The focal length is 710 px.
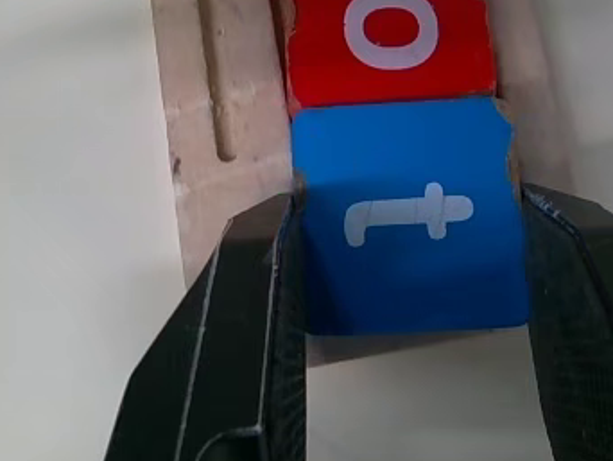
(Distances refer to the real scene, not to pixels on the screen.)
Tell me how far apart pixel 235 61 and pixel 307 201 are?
3.4 centimetres

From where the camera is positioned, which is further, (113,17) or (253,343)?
(113,17)

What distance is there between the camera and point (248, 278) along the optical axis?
2.92 inches

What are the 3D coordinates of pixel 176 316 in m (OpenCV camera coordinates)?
(-0.013, 0.008, 0.071)

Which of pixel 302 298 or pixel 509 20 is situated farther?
pixel 509 20

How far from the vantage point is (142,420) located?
2.52 inches

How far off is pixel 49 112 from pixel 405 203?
0.07m

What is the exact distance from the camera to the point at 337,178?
0.315 feet

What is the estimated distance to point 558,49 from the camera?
0.394 ft

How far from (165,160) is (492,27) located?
0.06m

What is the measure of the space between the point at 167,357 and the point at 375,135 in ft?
0.14

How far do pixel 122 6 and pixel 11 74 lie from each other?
0.073ft

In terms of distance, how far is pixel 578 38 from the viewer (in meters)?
0.12

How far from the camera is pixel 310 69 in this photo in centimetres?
10.7

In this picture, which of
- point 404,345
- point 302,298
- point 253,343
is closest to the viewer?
point 253,343

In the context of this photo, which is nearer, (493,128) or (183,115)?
(493,128)

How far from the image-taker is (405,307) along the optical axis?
94mm

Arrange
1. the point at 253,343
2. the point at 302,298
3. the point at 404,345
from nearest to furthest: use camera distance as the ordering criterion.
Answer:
1. the point at 253,343
2. the point at 302,298
3. the point at 404,345

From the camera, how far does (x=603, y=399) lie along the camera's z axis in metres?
0.07

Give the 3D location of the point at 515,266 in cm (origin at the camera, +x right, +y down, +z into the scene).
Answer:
(2.8, 0.5, 9.4)

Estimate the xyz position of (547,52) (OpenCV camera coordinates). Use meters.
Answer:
(0.042, -0.031, 0.120)

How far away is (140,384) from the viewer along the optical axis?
2.63 inches
